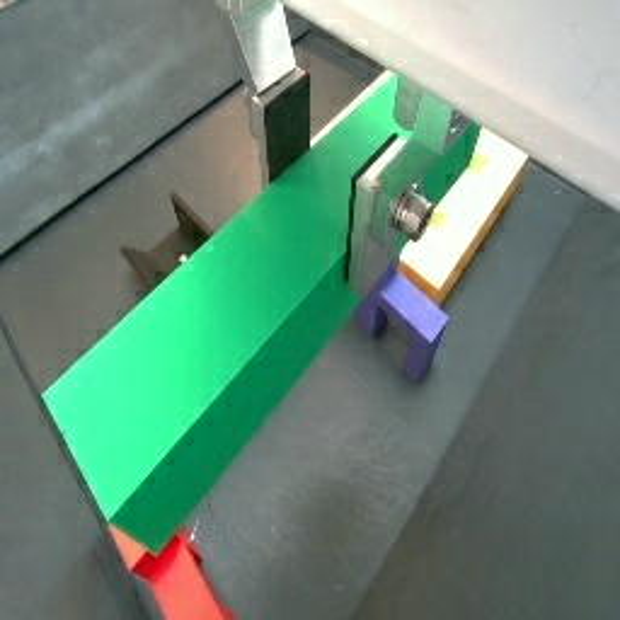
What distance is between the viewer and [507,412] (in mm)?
352

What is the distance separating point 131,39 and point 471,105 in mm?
667

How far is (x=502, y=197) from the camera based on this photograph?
46.7cm

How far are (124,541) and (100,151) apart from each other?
464mm

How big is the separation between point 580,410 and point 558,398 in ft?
0.072

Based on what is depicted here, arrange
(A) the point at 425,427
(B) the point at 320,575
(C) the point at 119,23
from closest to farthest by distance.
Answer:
(B) the point at 320,575
(A) the point at 425,427
(C) the point at 119,23

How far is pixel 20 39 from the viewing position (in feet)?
1.686

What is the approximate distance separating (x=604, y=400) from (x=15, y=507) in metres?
0.491

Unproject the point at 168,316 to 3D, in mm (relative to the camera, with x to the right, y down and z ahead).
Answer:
(-40, 1, 113)

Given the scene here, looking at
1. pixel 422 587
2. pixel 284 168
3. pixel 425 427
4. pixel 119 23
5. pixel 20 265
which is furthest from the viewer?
pixel 119 23

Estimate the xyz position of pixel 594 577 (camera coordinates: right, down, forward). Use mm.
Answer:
(175, 121, 226)

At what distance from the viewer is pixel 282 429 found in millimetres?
392

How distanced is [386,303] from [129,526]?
31.8 centimetres

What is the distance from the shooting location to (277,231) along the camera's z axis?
129 mm

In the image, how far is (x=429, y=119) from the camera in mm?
104

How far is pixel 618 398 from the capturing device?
0.950ft

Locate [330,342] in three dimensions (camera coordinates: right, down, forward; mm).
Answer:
(32, 28, 435)

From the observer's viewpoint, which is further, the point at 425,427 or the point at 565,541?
the point at 425,427

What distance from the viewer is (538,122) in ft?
0.174

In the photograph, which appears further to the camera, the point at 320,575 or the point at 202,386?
the point at 320,575

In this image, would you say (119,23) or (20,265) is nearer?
(20,265)

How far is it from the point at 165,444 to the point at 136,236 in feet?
1.561

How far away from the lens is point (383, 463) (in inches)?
14.71
